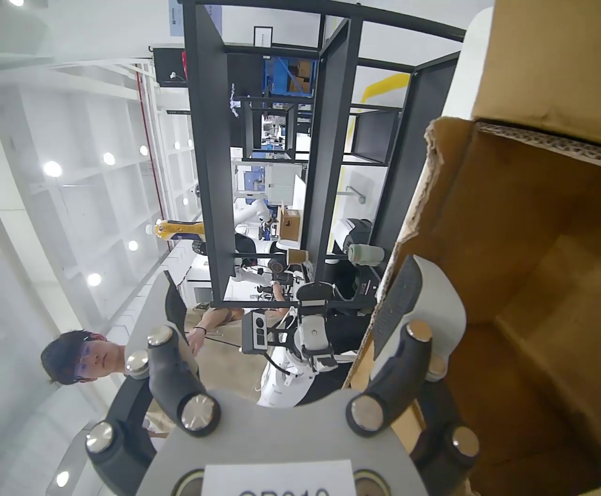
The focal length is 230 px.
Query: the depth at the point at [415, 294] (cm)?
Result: About 8.0 cm from the camera.
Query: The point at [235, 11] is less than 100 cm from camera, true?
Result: No.
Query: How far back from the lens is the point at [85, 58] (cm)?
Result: That's 250.3 cm.
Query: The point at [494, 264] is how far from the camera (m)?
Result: 0.219 m, roughly.
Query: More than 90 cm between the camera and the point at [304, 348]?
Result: No.
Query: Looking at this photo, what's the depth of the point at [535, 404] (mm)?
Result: The camera is 198 mm from the point at [535, 404].
